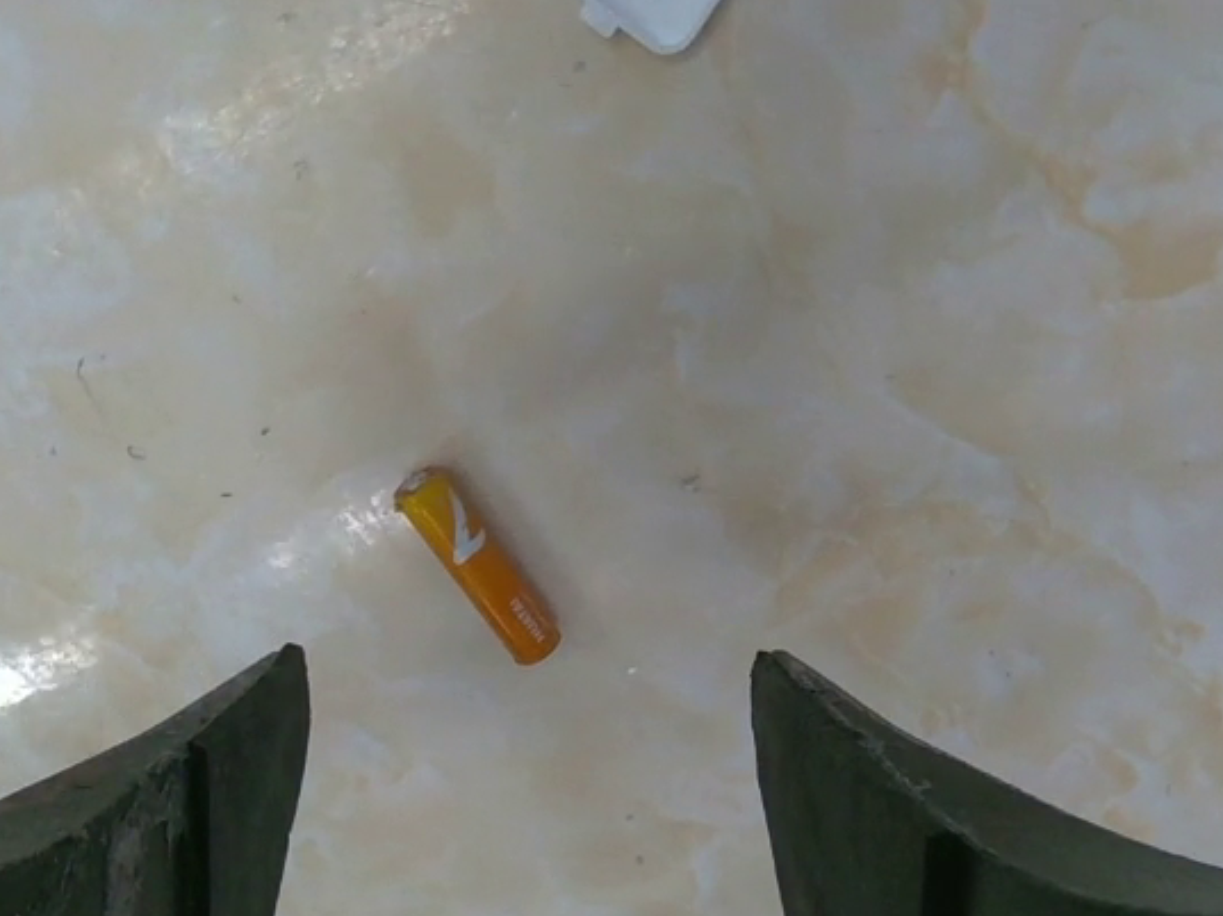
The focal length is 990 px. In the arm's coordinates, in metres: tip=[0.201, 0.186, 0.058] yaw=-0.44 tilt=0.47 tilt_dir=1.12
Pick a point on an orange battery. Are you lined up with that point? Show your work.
Orange battery: pixel (429, 497)
Where the gripper would land: (529, 548)
Error right in the picture ≈ -0.018 m
Error up in the picture ≈ 0.013 m
Picture right, in the arm's axes = (cos(yaw), sin(yaw)) = (cos(-0.44), sin(-0.44)) = (0.905, -0.426)
Picture up, in the arm's axes = (-sin(yaw), cos(yaw)) = (0.426, 0.905)
Move = error right × picture right + error up × picture up = -0.018 × (0.905, -0.426) + 0.013 × (0.426, 0.905) = (-0.011, 0.019) m
Target = tip + move = (0.201, 0.186) + (-0.011, 0.019) = (0.190, 0.205) m
Distance to move = √((-0.011)² + 0.019²) = 0.022 m
Lined up (within 0.02 m)? 0.022 ≥ 0.02, so no
